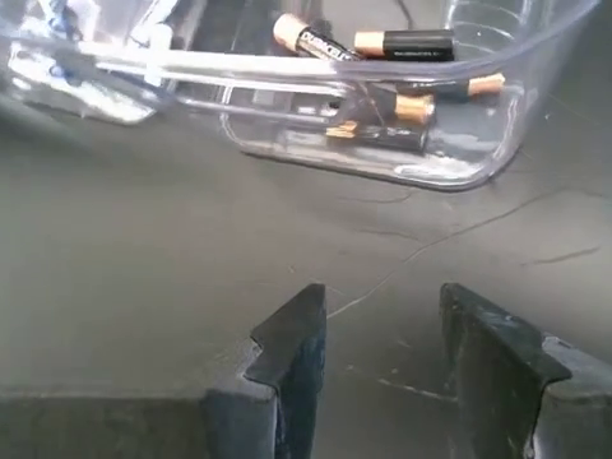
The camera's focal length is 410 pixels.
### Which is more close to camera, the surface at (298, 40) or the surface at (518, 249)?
surface at (518, 249)

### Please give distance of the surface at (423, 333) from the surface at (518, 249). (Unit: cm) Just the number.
5.0

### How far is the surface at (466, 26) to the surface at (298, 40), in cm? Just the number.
7.9

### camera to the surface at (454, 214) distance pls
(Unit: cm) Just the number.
16.7

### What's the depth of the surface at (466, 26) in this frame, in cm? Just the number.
18.1

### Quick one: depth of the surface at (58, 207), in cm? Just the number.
25.6

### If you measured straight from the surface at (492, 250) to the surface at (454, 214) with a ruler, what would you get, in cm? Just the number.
2.1

